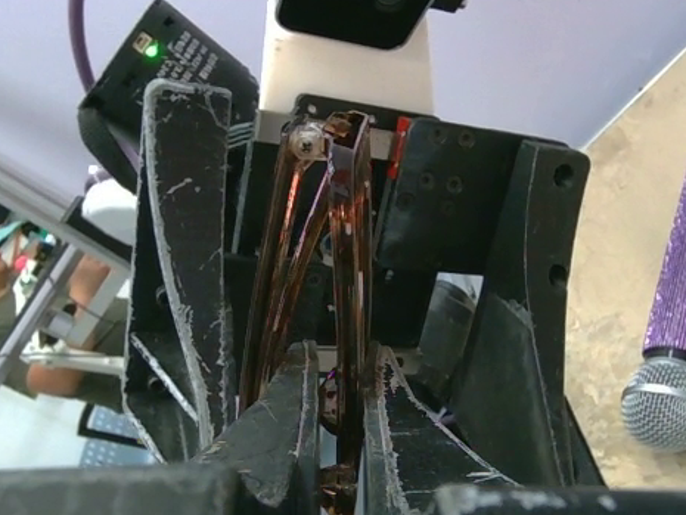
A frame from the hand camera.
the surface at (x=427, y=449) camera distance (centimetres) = 8.4
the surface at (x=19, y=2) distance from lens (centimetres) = 64.2
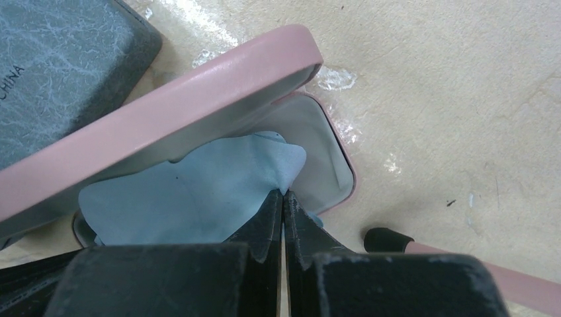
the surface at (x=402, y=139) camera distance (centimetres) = 17.1
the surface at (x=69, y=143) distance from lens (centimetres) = 8.7
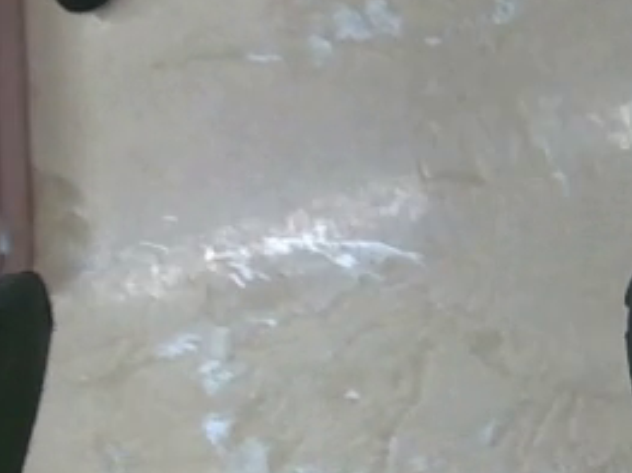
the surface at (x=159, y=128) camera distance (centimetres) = 32.6
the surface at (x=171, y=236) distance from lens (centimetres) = 32.5
